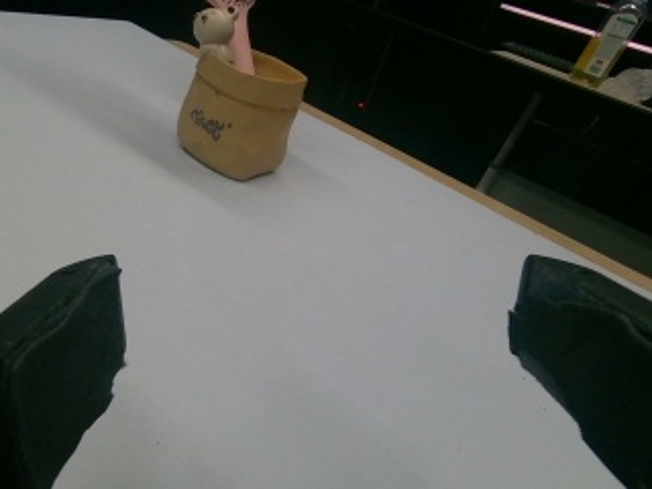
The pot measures 77mm across.
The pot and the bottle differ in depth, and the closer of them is the pot.
